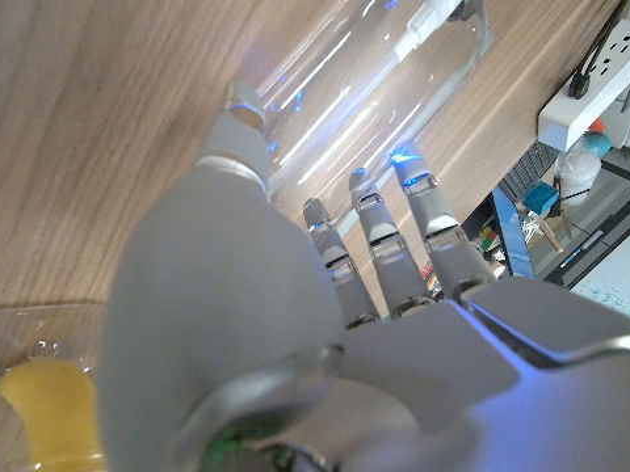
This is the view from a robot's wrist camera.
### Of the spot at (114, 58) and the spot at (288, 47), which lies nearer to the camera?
The spot at (114, 58)

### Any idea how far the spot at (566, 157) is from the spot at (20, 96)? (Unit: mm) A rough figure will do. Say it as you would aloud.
One thousand seven hundred sixteen millimetres

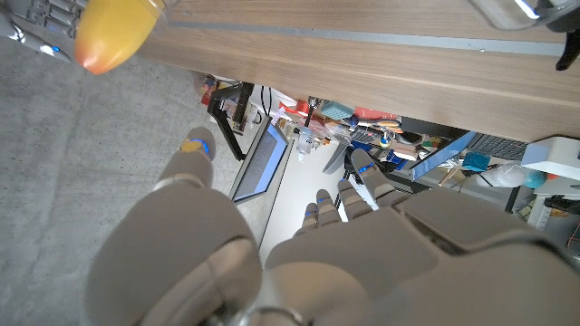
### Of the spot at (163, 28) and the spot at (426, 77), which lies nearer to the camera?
The spot at (426, 77)

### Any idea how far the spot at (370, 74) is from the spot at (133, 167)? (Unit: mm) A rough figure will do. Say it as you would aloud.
One thousand one hundred fifty-six millimetres

